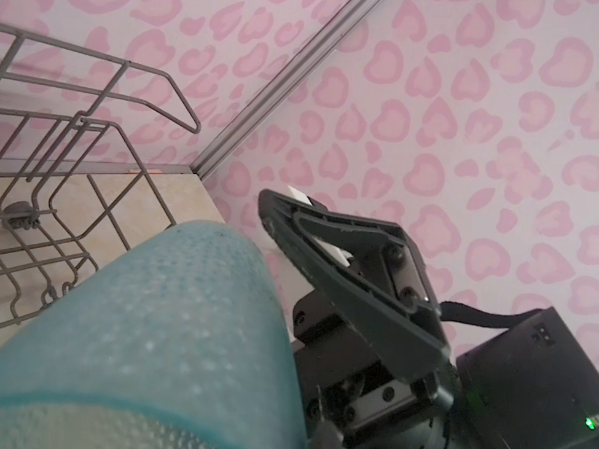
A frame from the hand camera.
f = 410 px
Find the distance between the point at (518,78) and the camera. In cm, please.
I'd say 65.9cm.
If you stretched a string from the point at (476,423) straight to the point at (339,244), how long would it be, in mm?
approx 120mm
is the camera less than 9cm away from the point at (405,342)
no
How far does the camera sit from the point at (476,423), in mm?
Roughly 209mm.
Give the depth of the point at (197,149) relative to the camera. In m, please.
It's 0.835m away.
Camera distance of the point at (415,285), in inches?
Roughly 6.5in from the viewpoint.
